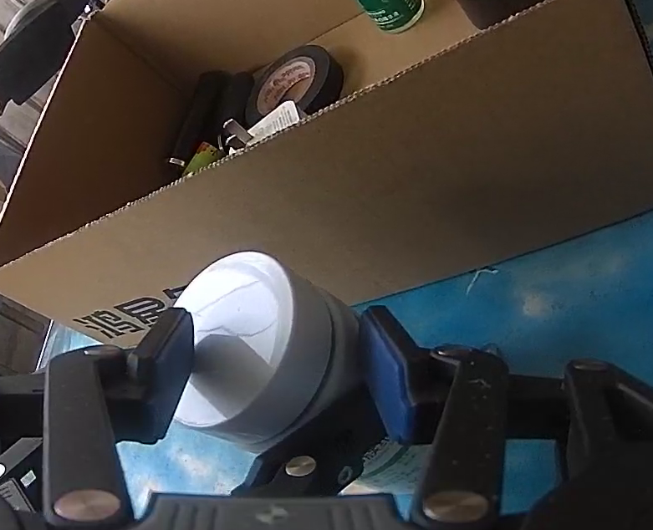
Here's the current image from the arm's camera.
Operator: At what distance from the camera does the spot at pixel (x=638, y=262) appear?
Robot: 0.216 m
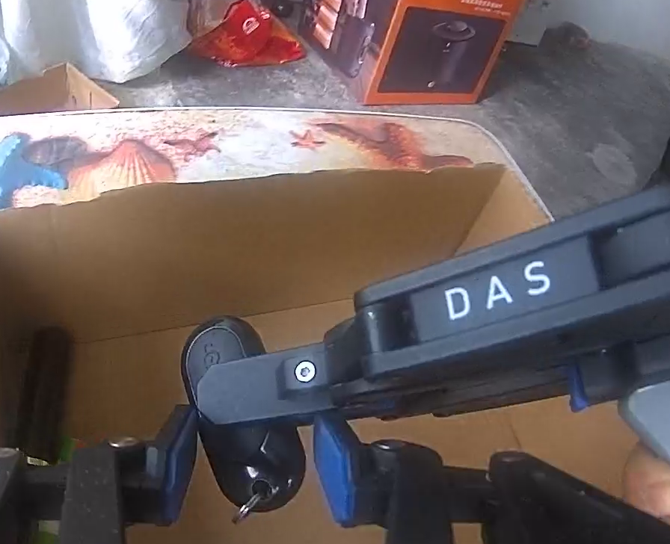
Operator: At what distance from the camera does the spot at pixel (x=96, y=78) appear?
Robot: 1.212 m
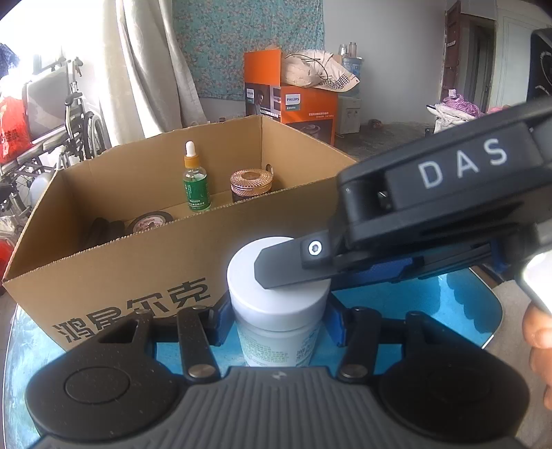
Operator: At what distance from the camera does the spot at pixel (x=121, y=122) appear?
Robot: 1.021 m
